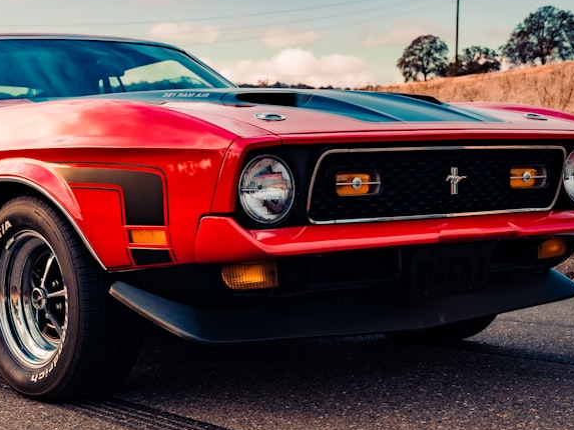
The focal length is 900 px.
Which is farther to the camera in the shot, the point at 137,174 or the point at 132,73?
the point at 132,73

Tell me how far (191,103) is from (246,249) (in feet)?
2.10

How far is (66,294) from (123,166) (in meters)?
0.50

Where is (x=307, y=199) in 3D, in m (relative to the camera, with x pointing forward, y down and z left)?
(2.66, -0.05, -0.06)

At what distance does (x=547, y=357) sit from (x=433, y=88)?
831 inches

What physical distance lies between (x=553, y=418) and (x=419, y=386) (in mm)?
498

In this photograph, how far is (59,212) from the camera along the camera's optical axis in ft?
9.65

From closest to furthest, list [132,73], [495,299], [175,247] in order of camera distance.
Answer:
[175,247] < [495,299] < [132,73]

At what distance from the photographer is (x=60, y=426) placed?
280 centimetres

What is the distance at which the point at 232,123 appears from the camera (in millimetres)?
2620

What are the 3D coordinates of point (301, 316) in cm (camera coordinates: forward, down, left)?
(278, 31, -4)

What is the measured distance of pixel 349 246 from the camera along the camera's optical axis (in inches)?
105

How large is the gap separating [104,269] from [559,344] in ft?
6.96

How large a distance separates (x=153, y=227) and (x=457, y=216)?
3.23 feet

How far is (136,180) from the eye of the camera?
2686mm

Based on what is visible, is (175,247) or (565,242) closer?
(175,247)

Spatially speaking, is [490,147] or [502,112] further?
[502,112]

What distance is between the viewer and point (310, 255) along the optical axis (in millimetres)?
2625

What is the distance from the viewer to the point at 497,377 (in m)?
3.38

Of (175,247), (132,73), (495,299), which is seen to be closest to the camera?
(175,247)

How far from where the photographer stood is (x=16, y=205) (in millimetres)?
3071

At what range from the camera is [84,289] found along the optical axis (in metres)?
2.84

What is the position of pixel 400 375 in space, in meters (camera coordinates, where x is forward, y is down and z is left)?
(3.39, 0.59, -0.41)
